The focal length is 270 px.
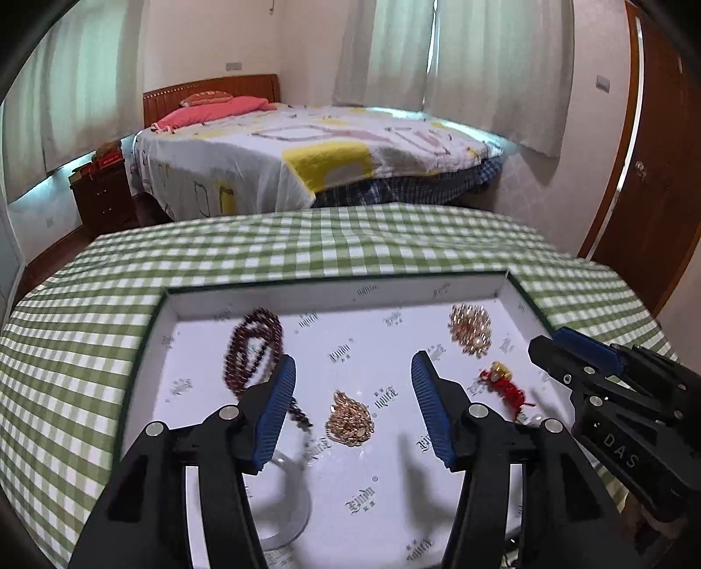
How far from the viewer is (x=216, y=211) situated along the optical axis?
25.07 inches

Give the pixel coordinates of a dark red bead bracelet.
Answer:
[253, 346]

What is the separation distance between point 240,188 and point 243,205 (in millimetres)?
38

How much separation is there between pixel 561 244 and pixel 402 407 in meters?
1.763

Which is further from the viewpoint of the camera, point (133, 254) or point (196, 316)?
point (133, 254)

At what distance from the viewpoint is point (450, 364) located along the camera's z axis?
0.201m

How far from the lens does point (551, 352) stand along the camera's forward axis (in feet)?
0.412

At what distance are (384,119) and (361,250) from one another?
46.58 inches

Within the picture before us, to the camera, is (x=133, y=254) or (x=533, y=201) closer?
(x=133, y=254)

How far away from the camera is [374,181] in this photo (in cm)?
58.0

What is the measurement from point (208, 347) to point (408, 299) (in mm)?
181

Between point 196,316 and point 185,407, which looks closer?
point 185,407

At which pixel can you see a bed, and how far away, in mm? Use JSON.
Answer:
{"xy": [306, 153], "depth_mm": 441}

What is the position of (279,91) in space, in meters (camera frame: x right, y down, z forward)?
(-0.763, -2.067, 2.111)

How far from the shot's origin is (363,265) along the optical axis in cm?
28.4

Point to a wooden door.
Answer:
[648,175]

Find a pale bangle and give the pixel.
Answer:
(280, 504)

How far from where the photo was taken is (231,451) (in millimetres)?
61

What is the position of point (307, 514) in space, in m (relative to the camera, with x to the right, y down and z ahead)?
(-0.027, 0.126, 0.112)

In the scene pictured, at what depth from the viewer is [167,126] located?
1.222 m

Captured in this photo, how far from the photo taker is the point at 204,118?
1.356m

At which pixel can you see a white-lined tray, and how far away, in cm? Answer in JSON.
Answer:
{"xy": [332, 291], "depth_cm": 22.5}
